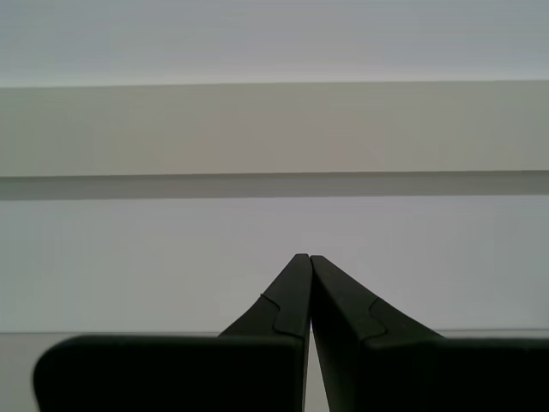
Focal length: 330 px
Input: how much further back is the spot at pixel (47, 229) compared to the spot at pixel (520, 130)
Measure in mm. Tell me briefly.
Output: Roughly 108 mm farther from the camera.
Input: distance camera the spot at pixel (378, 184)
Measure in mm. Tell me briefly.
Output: Maybe 523 mm.
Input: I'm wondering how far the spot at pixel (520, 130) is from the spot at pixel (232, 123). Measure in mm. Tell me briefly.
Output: I get 386 mm.
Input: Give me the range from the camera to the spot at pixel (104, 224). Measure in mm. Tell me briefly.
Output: Roughly 548 mm.
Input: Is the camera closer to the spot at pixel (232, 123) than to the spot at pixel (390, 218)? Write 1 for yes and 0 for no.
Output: 1
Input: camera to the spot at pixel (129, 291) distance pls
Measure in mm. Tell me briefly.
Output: I'd estimate 585 mm.
